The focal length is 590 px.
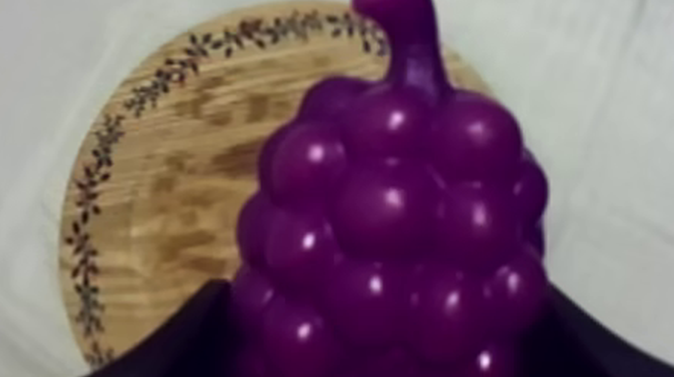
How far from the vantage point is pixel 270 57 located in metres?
0.408

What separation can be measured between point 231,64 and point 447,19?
0.159 meters

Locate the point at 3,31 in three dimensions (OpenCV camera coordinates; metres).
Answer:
(-0.305, -0.141, 0.462)

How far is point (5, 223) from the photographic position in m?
0.416

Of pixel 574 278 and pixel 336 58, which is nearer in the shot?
pixel 574 278

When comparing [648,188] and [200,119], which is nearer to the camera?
[648,188]

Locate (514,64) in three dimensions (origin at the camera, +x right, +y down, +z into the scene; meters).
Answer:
(0.124, -0.086, 0.393)

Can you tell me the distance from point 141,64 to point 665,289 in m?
0.402

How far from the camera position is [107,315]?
1.241 ft

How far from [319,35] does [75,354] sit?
288 millimetres

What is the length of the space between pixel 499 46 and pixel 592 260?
6.35 inches

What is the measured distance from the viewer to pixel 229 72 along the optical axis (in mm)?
410

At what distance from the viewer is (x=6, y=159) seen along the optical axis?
429 mm

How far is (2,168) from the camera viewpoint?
428mm

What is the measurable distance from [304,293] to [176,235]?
0.995 ft

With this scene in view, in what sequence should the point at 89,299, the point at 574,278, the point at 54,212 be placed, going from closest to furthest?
the point at 574,278 → the point at 89,299 → the point at 54,212

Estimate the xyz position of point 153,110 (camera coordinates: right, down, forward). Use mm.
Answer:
(-133, -56, 409)

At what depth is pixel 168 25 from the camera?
43.7cm

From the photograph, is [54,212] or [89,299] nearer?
[89,299]

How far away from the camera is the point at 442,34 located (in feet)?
1.332

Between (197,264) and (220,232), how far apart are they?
0.027 meters

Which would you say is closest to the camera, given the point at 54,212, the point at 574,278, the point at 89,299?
the point at 574,278

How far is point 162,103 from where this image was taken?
0.410 meters
